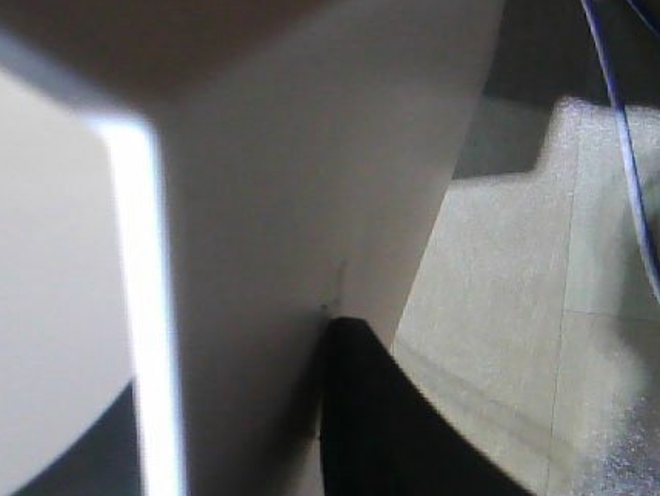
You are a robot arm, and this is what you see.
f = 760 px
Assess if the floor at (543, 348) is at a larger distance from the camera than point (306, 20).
Yep.
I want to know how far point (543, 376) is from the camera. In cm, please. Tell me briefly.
Point (543, 376) sits about 65.2 cm away.
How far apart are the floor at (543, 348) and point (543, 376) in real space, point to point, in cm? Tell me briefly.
That's roughly 2.4 cm.
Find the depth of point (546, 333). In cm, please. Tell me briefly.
63.9 cm, roughly.
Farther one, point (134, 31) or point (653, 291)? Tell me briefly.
Probably point (653, 291).
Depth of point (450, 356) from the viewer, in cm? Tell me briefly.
The camera is 68.5 cm from point (450, 356).
